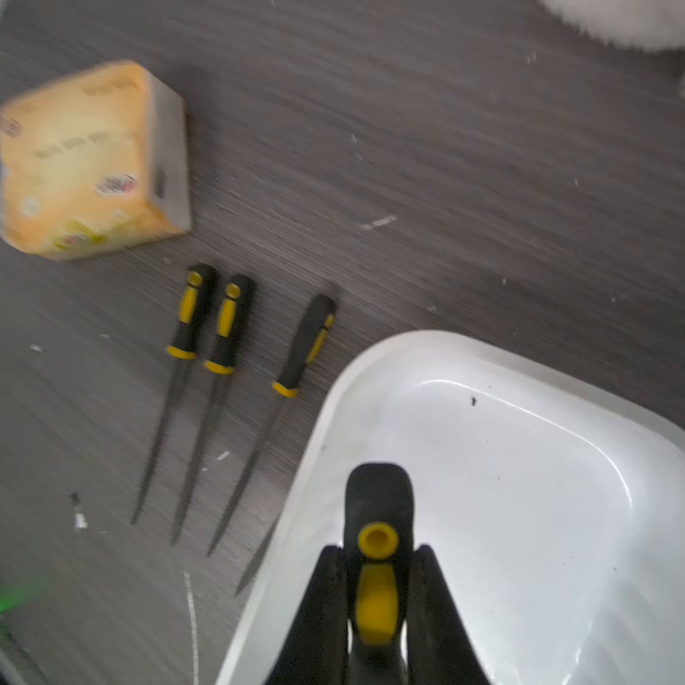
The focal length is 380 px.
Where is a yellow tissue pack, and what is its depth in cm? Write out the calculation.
Position in the image: (91, 138)
Edge pixels: (1, 171), (186, 150)
Size in the image = √((186 − 1)² + (171 − 150)²) = 186 px
Real size ≈ 13.0 cm
Depth = focal length × real size ÷ size in the image = 380 × 13.0 ÷ 186 = 26.6 cm
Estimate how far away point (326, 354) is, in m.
0.244
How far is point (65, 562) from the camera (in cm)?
28.5
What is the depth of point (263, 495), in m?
0.247
